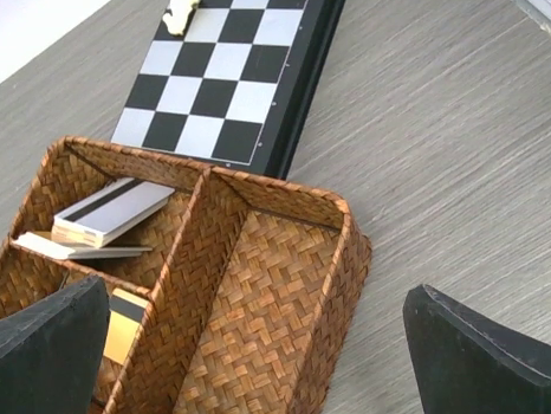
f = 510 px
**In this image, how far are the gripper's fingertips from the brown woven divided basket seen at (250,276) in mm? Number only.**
249

